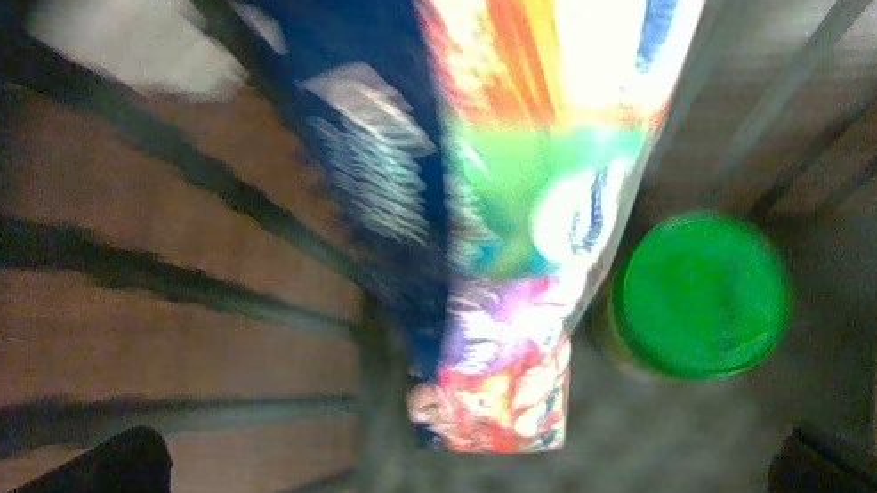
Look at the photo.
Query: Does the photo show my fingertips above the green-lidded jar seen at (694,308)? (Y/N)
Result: N.
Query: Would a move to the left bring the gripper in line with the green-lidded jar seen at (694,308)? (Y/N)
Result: N
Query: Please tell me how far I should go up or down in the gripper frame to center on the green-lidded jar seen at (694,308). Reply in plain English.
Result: The TCP, moving up or down in the gripper's own frame to center on the green-lidded jar seen at (694,308), needs to go 49 mm down.
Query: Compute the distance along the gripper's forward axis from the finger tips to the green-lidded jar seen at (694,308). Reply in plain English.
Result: Along the gripper's pointing direction, the green-lidded jar seen at (694,308) lies ahead of the fingertips by 127 mm.
